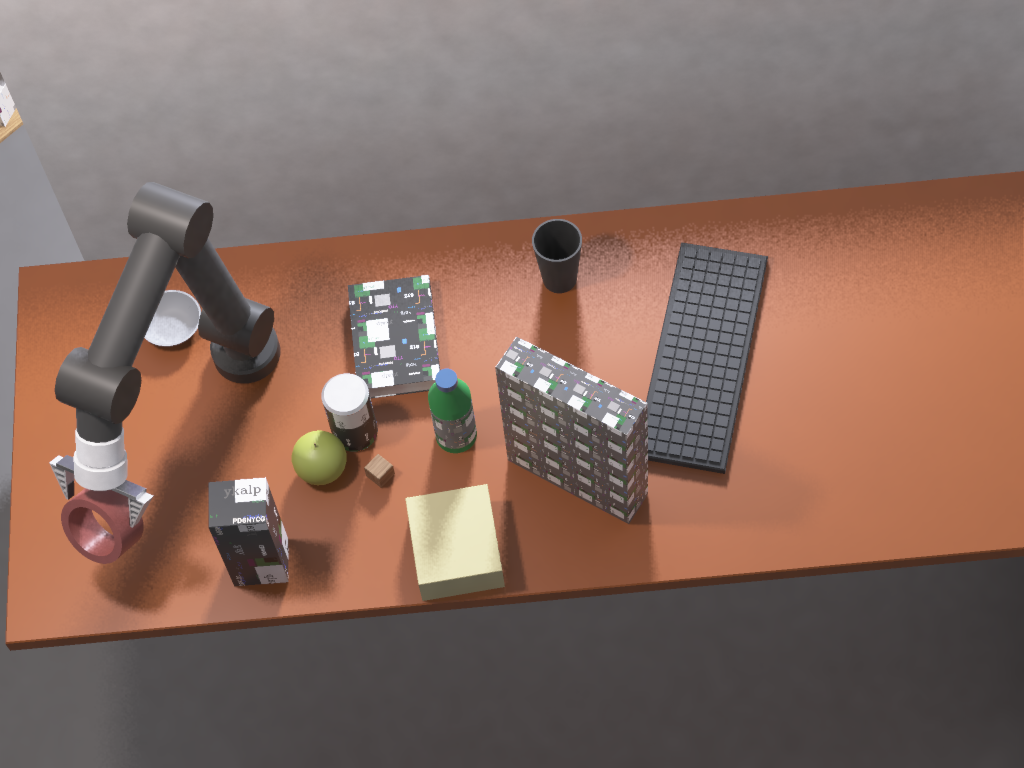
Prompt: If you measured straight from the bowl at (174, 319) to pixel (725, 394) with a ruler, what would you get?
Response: 2.7 ft

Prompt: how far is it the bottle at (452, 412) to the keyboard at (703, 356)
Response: 1.3 ft

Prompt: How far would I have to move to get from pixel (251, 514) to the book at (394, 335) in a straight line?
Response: 1.4 ft

